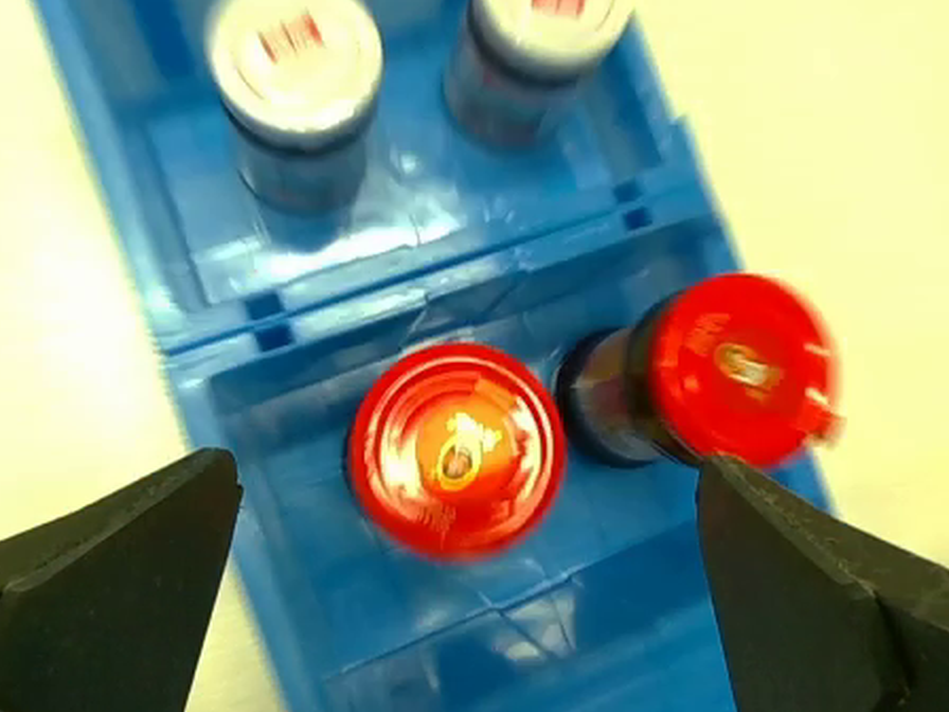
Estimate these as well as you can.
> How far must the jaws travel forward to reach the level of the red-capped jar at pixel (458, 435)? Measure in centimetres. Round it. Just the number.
6
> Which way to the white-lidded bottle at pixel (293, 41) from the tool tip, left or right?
left
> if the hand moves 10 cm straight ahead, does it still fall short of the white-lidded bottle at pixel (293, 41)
Yep.
